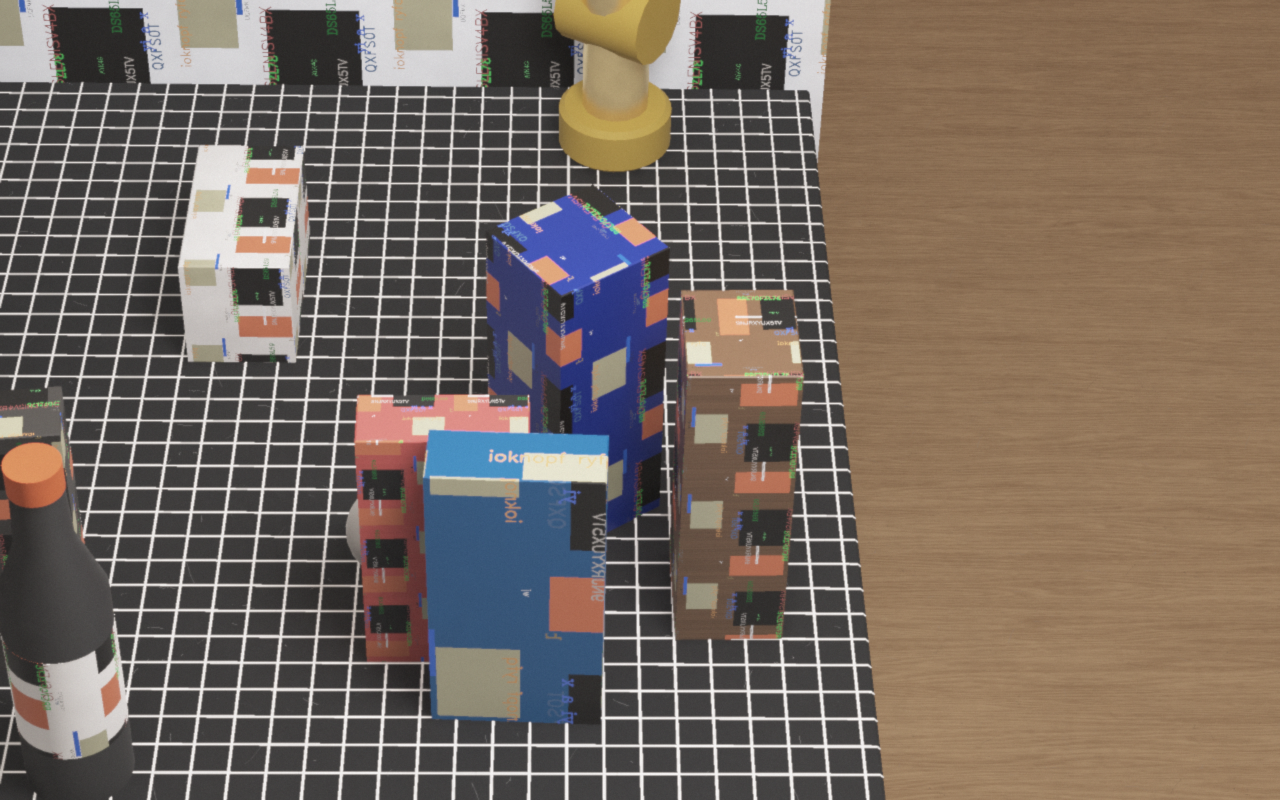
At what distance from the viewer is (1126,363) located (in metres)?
3.288

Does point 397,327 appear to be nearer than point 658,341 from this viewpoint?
No

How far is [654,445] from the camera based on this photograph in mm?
1704

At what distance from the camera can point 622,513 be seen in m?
1.723

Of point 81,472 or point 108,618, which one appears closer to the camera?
point 108,618

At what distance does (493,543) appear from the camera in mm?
1512

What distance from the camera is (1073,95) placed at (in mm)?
3693

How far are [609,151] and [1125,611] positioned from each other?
1203mm

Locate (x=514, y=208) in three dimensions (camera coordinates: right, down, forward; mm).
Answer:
(-88, -134, 1966)

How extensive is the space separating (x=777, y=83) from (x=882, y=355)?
1.237m

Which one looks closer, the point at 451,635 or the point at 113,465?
the point at 451,635

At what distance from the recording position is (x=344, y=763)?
1580 millimetres

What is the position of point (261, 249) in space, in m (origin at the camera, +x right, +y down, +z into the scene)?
(-0.242, -0.096, 1.796)

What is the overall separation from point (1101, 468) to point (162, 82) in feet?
4.666

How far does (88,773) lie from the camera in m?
1.536

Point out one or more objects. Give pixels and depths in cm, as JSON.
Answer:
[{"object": "box", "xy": [584, 333], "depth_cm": 160.3}]

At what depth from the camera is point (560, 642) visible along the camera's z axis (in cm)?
156.2

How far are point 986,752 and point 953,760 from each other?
3.6 cm
